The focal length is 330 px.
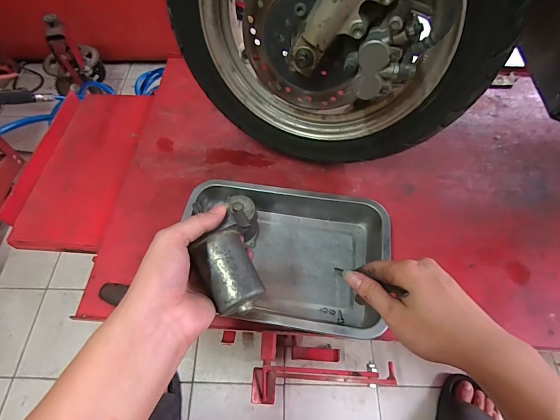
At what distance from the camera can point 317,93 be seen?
0.460 metres

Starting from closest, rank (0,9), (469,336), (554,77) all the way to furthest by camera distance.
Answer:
(469,336) → (554,77) → (0,9)

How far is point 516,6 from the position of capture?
34.5cm

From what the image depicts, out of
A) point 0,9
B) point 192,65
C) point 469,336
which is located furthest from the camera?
point 0,9

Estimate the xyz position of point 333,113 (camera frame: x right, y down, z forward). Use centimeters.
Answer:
(8.5, -15.5, 53.3)

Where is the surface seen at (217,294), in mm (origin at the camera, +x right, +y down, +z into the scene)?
(-57, 76, 297)

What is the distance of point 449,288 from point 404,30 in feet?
0.807

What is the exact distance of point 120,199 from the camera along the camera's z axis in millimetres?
562

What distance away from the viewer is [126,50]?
116.7 cm

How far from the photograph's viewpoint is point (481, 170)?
0.604 meters

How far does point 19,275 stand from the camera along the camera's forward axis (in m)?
0.830

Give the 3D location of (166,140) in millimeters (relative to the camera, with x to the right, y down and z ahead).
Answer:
(-218, -133, 625)

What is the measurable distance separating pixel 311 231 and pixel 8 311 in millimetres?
795

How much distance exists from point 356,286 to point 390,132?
260mm

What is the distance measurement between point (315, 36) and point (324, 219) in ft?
0.913

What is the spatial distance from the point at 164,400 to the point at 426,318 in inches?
23.23

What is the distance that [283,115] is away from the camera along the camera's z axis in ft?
1.782

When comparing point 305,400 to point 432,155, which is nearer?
point 432,155

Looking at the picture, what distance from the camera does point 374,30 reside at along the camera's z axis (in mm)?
351

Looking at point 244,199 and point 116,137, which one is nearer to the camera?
point 244,199

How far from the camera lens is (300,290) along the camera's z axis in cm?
48.7

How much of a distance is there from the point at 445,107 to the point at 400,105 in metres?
0.057
